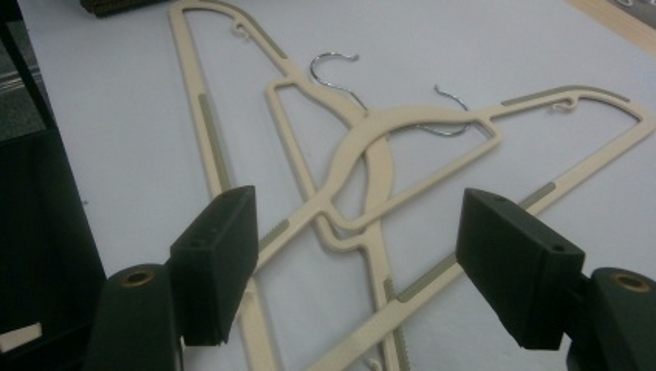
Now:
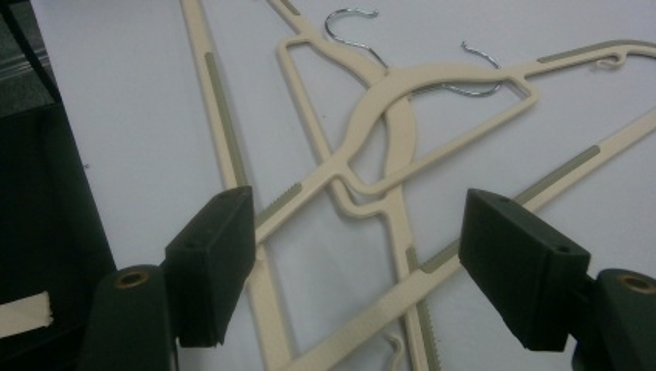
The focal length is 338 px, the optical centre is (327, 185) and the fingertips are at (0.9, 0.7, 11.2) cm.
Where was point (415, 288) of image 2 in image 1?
[392, 316]
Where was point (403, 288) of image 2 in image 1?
[381, 316]
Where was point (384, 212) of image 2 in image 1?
[364, 246]
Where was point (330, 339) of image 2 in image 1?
[315, 365]
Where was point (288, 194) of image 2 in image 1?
[276, 229]
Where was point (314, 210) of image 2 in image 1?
[301, 245]
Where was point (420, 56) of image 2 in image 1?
[397, 98]
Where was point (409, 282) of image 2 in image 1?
[386, 310]
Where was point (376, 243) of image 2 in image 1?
[357, 275]
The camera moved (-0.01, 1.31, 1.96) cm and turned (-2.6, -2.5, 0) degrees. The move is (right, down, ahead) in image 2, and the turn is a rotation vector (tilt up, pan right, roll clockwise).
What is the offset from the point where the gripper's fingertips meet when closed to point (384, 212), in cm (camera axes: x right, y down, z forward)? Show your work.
Same point in image 1: (364, 246)
Lens distortion: small
Without the rotation = (364, 246) rotated by (2.6, 2.5, 0) degrees = (379, 231)
Shift in y = 231 - 212 = 19 px
Pixels from centre = 231 - 185 = 46 px
Depth = (focal length · move down - pixels from centre · move ahead) / shift = (338 · 1.31 - 46 · 1.96) / 19 = (442.78 - 90.16) / 19 = 352.62 / 19 = 18.6 cm
Right of the camera = (x - centre x) · depth / focal length = (384 - 327) · 18.6 / 338 = 3.1 cm
Down from the camera = (y - centre y) · depth / focal length = (212 - 185) · 18.6 / 338 = 1.5 cm
From the fingertips = (right, down, depth) - fingertips = (3.1, 1.5, 18.6) - (0.9, 0.7, 11.2) = (2.2, 0.8, 7.4) cm
If I closed now, would that point be between the fingertips? no
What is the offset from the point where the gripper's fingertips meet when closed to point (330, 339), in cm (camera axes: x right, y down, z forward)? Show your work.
Same point in image 1: (315, 365)
Lens distortion: small
Without the rotation = (315, 365) rotated by (2.6, 2.5, 0) degrees = (330, 346)
Shift in y = 346 - 339 = 7 px, too small to triangulate
Estimated depth ≈ 16.1 cm
Right of the camera = (x - centre x) · depth / focal length = (330 - 327) · 16.1 / 338 = 0.1 cm
Down from the camera = (y - centre y) · depth / focal length = (339 - 185) · 16.1 / 338 = 7.3 cm
From the fingertips = (right, down, depth) - fingertips = (0.1, 7.3, 16.1) - (0.9, 0.7, 11.2) = (-0.8, 6.6, 4.9) cm
If I closed now, would that point be between the fingertips? no
